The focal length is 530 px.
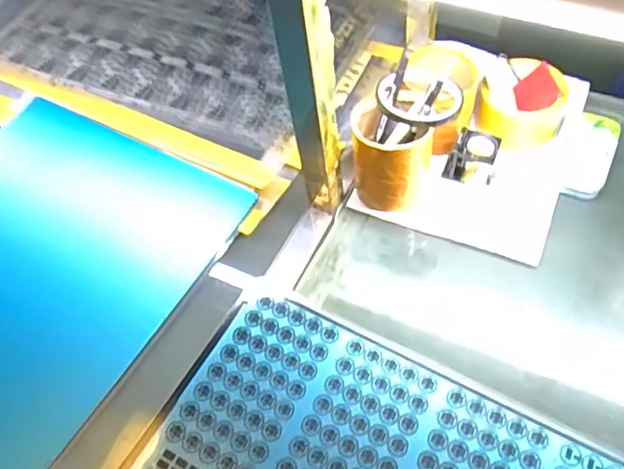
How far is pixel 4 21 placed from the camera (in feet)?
2.781

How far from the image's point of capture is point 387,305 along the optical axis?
1.695 ft

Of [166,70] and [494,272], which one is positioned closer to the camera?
[494,272]

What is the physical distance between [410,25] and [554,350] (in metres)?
0.452

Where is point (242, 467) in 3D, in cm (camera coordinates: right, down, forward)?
(-5.7, 19.5, 44.8)

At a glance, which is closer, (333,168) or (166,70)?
(333,168)

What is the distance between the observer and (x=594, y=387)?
17.81 inches

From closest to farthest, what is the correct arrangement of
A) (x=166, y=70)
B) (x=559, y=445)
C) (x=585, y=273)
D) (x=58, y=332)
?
(x=559, y=445), (x=585, y=273), (x=166, y=70), (x=58, y=332)

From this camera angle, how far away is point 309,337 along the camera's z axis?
0.505 m

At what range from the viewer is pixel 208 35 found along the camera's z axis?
76.9cm

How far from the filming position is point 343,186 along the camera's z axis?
59.7cm

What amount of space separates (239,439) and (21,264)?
454 mm

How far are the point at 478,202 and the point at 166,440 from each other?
1.283 ft

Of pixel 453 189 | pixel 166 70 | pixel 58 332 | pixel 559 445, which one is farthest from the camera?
pixel 58 332

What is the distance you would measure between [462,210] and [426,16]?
0.279m

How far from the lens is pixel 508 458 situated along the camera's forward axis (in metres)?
0.423

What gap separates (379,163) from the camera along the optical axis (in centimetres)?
52.6

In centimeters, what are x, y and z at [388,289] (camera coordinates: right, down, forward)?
(7.8, 5.5, 52.8)

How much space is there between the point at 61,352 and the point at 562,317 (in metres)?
0.695

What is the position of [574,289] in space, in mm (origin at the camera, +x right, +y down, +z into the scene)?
(264, 55, 509)

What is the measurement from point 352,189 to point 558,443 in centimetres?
32.6

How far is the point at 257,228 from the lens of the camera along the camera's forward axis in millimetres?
584

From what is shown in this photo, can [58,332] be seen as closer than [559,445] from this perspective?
No
